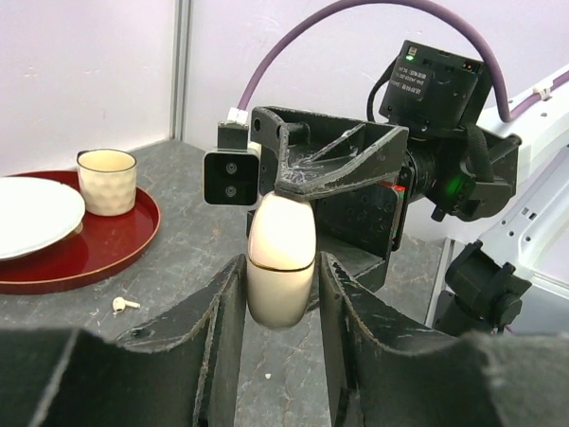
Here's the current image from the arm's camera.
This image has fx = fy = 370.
For pixel (550,15) and pixel (468,126), which is farther from the camera?
a: pixel (550,15) b: pixel (468,126)
a

How far back from the lens is pixel (508,217)?
a: 181.1 cm b: 21.6 cm c: 43.9 cm d: 89.2 cm
c

what depth is pixel (235,176) at
a: 27.8 cm b: 13.7 cm c: 56.7 cm
a

Of pixel (402,342) and pixel (525,47), which has the smaller depth?
a: pixel (402,342) b: pixel (525,47)
a

How far does pixel (524,251) lie from the point of view of this shot?
a: 60.4 cm b: 42.0 cm
b

